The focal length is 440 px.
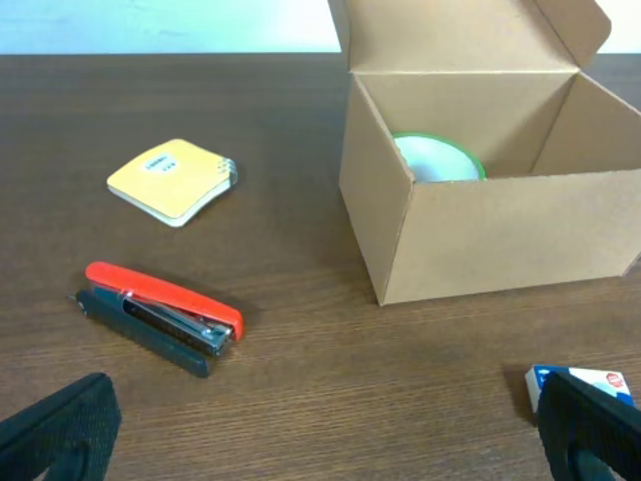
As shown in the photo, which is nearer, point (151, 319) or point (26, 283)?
point (151, 319)

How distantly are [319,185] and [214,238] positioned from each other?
0.106 m

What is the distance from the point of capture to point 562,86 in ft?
1.129

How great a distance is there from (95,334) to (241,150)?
0.212 meters

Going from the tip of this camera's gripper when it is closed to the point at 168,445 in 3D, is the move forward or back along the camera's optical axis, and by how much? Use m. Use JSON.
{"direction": "forward", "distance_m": 0.123}

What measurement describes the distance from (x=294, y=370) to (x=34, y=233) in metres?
0.219

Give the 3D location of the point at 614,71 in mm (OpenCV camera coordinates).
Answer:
(427, -245, 611)

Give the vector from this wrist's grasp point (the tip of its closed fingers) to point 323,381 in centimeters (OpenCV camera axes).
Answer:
(0.0, 4.6, 15.2)

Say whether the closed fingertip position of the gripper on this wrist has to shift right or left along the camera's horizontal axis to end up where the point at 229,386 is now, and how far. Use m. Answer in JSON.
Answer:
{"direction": "left", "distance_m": 0.052}

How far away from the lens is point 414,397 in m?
0.243

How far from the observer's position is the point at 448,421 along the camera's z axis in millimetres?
234

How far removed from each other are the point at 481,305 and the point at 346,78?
35.3cm

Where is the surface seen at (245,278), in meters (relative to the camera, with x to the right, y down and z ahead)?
(-0.051, 0.026, 0.298)

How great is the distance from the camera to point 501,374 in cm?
25.5

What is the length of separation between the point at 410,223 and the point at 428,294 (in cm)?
7.4

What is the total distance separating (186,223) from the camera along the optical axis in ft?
1.095

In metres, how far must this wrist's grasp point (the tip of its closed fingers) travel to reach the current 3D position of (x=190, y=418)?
0.161

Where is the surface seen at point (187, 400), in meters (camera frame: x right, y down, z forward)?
(-0.072, 0.086, 0.235)

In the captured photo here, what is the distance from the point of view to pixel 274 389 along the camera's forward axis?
0.795 ft

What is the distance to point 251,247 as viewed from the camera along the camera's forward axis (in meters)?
0.319

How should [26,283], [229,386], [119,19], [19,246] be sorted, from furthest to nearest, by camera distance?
1. [119,19]
2. [19,246]
3. [26,283]
4. [229,386]

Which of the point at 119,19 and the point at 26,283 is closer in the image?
the point at 26,283

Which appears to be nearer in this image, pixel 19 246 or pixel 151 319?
pixel 151 319

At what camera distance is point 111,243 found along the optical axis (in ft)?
1.032

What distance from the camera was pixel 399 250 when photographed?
0.248m

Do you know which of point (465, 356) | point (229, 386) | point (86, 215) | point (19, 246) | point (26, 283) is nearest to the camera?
point (229, 386)

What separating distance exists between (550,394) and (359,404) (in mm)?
161
